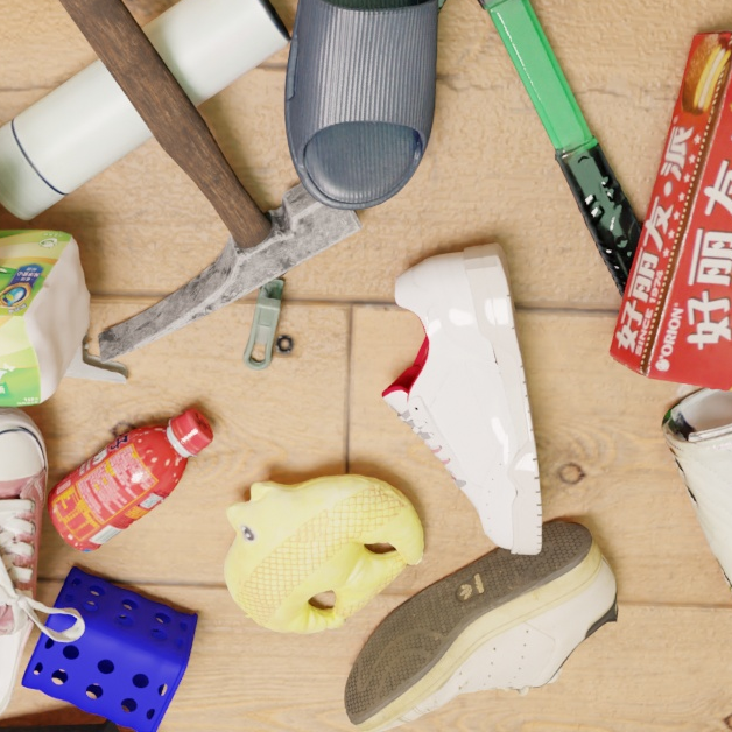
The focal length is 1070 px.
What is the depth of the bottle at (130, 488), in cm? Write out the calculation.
Opposite edges: (56, 531), (206, 418)
True size across the view ≈ 14.6 cm
Size in the image = sqrt((206 - 56)^2 + (531 - 418)^2) = 188 px
Depth = focal length * true size / size in the image = 1070 * 14.6 / 188 = 83.1 cm
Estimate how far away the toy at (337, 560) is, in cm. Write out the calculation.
Opposite edges: (227, 553), (424, 553)
True size across the view ≈ 15.6 cm
Size in the image = 424 - 227 = 197 px
Depth = focal length * true size / size in the image = 1070 * 15.6 / 197 = 84.7 cm
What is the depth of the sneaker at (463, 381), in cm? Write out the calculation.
Opposite edges: (469, 247), (519, 555)
True size across the view ≈ 23.1 cm
Size in the image = sqrt((519 - 469)^2 + (555 - 247)^2) = 312 px
Depth = focal length * true size / size in the image = 1070 * 23.1 / 312 = 79.2 cm
